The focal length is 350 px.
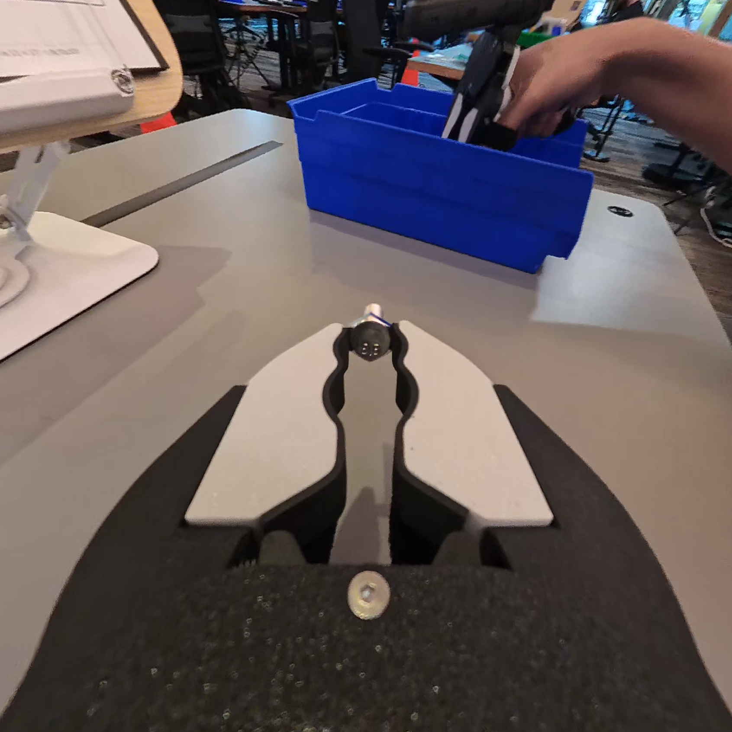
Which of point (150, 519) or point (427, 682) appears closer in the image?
point (427, 682)

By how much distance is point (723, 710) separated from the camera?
43mm

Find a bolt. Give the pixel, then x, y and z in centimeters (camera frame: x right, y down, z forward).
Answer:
[369, 339], at (0.2, -1.1, 13.2)

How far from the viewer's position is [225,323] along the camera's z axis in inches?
10.35

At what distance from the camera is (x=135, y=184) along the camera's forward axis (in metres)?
0.404

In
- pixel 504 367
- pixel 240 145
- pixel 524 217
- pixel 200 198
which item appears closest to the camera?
pixel 504 367

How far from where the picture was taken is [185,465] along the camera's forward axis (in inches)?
2.92

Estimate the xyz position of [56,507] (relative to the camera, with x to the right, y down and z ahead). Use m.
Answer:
(-0.144, 0.066, 0.170)

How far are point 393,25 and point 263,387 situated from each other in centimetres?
519.3

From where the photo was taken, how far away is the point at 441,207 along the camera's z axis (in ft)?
1.094

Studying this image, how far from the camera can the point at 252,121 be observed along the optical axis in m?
0.611

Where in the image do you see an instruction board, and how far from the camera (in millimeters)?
(48, 27), 183 millimeters

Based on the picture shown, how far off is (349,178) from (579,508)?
0.364 m

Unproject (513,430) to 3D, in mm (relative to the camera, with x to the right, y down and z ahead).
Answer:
(34, 14, 80)

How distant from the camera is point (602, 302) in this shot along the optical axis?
326 mm

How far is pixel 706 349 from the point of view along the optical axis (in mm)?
291

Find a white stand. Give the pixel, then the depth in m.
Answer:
(48, 265), 0.283 m

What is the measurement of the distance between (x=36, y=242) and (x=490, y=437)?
0.404 m

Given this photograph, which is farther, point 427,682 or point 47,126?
point 47,126

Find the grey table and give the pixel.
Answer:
[633, 341]

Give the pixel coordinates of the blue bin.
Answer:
(430, 188)

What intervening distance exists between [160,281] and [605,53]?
44.0cm
